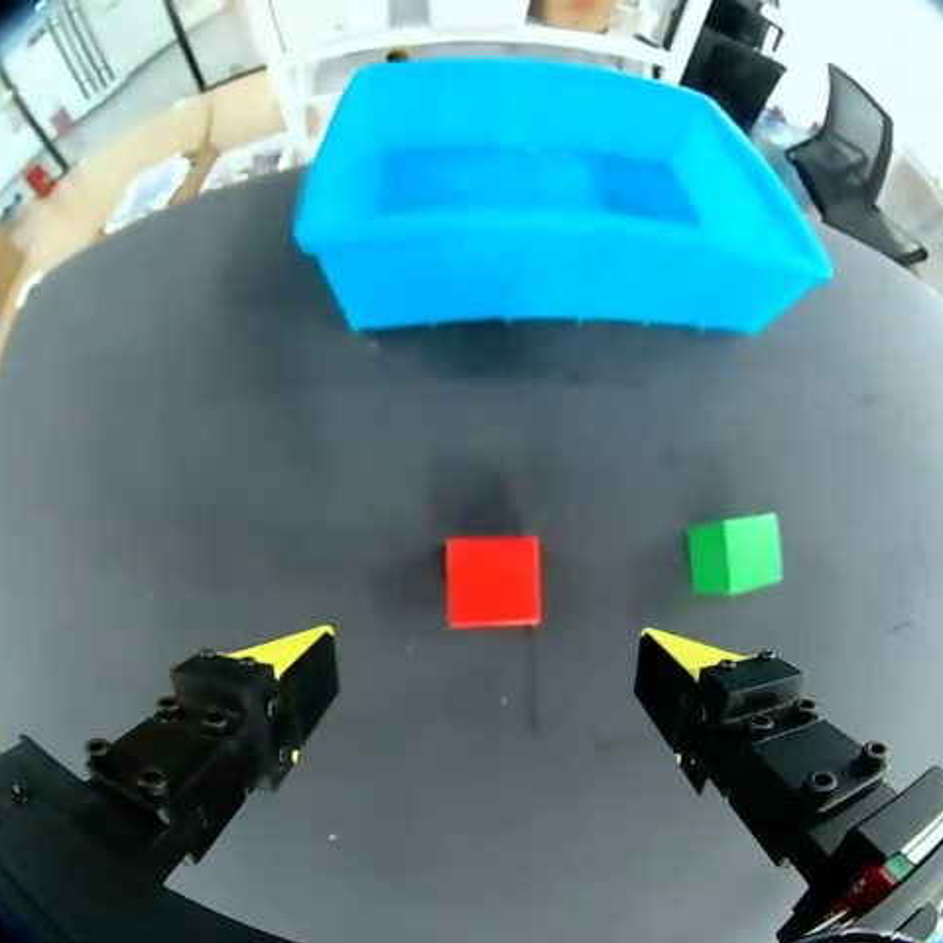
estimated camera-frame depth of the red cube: 134 mm
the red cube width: 32 mm
